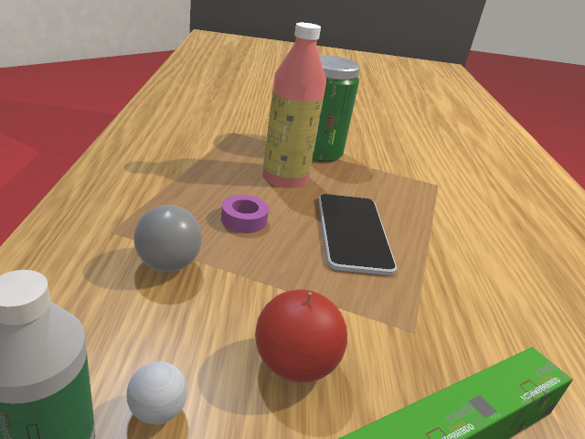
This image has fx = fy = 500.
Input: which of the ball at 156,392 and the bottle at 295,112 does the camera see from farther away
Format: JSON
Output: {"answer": "bottle"}
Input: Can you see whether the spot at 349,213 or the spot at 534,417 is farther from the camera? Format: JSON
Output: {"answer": "spot at 349,213"}
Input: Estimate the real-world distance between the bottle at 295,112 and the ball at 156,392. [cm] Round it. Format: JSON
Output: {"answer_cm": 40}
